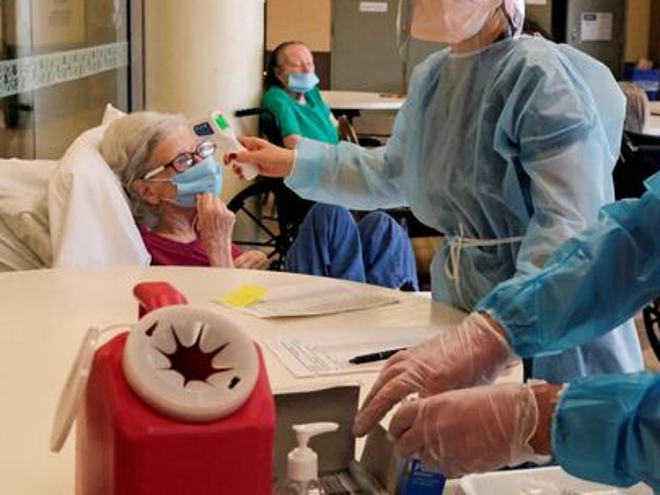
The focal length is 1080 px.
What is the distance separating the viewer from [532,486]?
3.75 ft

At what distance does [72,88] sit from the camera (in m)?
4.07

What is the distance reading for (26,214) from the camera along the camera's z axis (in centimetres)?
238

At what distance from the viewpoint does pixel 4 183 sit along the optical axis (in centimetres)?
245

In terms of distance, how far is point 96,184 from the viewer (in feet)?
7.83

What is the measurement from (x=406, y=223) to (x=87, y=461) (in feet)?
11.3

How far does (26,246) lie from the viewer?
2.41 meters

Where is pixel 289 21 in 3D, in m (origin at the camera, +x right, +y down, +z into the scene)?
(-0.41, -2.29, 11.10)

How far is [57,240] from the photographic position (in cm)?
230

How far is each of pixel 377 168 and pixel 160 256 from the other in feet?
2.20

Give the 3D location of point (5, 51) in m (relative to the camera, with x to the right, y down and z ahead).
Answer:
(-0.96, -0.58, 3.33)

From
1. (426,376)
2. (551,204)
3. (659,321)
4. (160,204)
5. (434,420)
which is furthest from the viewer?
(659,321)

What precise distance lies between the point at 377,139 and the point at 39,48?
11.7ft

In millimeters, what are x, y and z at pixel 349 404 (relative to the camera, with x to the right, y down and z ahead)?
(19, 151, 1043)

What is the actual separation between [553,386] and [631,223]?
38 centimetres

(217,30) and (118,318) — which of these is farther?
(217,30)

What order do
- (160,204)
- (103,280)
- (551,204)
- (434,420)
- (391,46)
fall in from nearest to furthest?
(434,420)
(551,204)
(103,280)
(160,204)
(391,46)

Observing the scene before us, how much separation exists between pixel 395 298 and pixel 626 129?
2680 mm

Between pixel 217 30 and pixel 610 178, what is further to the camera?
pixel 217 30

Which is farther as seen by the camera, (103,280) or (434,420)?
(103,280)

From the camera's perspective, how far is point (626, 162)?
414 cm

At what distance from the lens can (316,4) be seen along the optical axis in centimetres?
1106

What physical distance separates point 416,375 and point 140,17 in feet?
12.9
